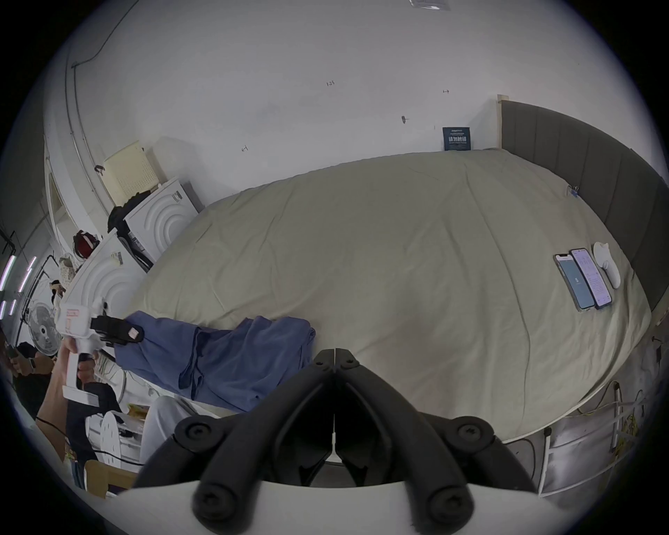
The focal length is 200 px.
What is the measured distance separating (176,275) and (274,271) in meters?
0.492

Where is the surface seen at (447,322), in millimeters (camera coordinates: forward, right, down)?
(266, 173, 83)

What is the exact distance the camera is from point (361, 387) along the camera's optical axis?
7.0cm

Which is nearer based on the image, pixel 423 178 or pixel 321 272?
pixel 321 272

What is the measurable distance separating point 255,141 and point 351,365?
4.367 feet

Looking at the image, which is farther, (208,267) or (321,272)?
(208,267)

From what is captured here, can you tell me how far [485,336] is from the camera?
0.745 ft

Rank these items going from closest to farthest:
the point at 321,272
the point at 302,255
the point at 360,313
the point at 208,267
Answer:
the point at 360,313
the point at 321,272
the point at 302,255
the point at 208,267

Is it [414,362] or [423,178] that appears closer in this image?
[414,362]

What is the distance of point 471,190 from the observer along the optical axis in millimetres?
477

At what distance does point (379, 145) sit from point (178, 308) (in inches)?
46.76

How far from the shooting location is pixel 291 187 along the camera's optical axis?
870 mm

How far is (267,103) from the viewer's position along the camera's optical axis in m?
0.830

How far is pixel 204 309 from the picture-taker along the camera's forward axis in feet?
1.403

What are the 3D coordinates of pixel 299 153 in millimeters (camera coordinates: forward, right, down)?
(1045, -212, -681)

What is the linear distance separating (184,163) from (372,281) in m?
1.661

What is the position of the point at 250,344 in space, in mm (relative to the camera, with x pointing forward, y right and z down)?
(285, -136, 124)

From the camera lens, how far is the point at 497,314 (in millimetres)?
242

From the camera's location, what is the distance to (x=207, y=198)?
132.1 centimetres

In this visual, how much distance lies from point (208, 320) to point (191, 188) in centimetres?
145.6

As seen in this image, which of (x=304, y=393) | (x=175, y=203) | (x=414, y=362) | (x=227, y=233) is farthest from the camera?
(x=175, y=203)

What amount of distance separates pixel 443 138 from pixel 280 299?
1172 mm

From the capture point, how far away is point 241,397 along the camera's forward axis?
0.221 meters
